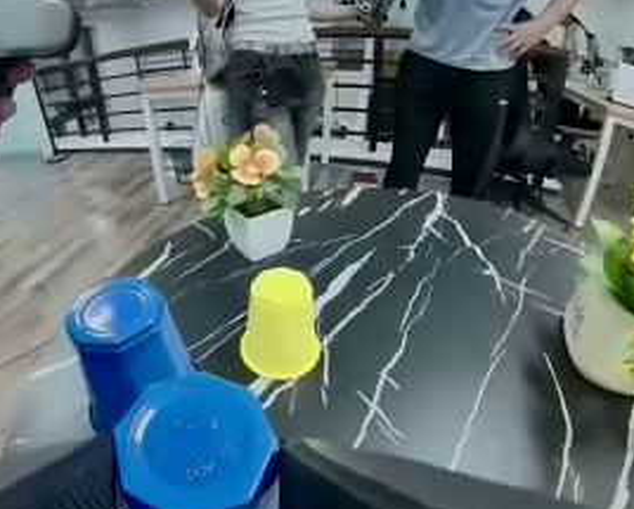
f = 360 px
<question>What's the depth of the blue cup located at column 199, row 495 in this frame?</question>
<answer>It's roughly 72mm from the lens.</answer>
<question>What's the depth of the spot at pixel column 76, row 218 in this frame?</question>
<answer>It's roughly 1940mm from the lens.</answer>
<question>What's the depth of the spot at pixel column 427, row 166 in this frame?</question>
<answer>It's roughly 2816mm from the lens.</answer>
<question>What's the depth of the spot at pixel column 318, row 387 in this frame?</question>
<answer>It's roughly 308mm from the lens.</answer>
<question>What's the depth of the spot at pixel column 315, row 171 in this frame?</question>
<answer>It's roughly 2722mm from the lens.</answer>
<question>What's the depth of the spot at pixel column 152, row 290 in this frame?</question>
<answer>It's roughly 152mm from the lens.</answer>
